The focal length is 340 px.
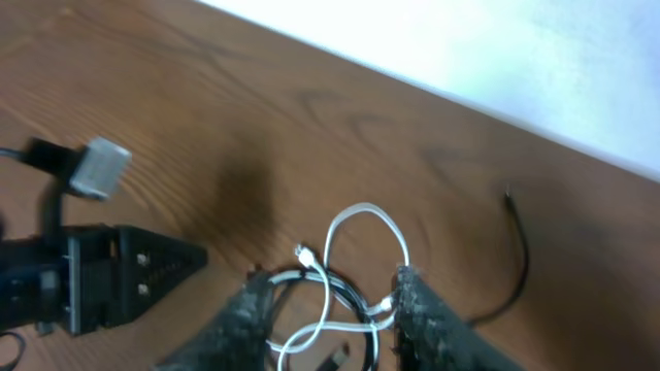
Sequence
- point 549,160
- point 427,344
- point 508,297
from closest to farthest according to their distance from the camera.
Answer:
point 427,344 → point 508,297 → point 549,160

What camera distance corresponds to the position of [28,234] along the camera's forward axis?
1.382 feet

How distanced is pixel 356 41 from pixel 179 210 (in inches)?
13.38

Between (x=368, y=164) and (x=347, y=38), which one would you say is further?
(x=347, y=38)

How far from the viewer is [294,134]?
17.84 inches

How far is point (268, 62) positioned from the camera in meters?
0.520

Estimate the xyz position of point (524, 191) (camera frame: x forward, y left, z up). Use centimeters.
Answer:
(38.5, -22.9, -0.8)

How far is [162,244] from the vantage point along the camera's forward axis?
0.247 m

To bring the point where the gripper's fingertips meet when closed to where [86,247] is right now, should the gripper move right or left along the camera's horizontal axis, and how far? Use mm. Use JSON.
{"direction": "left", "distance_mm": 154}

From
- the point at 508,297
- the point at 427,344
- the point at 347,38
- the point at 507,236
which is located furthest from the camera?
the point at 347,38

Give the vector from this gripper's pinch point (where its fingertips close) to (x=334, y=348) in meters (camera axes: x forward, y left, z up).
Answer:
(0.235, -0.008, -0.128)

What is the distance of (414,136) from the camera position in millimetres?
433

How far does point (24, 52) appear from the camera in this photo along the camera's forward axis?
0.592m

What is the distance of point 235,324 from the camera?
6.8 cm

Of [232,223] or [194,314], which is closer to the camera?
[194,314]

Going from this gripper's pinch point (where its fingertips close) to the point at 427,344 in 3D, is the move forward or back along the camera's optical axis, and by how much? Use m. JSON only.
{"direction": "back", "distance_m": 0.021}

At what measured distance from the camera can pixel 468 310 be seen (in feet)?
1.095

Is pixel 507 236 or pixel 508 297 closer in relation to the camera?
pixel 508 297

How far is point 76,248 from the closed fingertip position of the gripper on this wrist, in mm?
195

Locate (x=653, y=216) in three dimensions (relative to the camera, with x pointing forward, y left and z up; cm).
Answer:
(35.8, -35.2, -3.5)

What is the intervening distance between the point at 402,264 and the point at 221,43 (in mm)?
452

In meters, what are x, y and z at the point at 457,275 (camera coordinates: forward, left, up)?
(0.350, -0.137, -0.096)

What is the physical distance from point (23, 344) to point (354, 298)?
36.1 cm

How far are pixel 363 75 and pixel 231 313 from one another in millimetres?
463

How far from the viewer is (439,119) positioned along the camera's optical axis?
1.448 feet

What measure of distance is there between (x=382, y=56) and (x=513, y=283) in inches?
13.39

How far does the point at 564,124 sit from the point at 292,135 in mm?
342
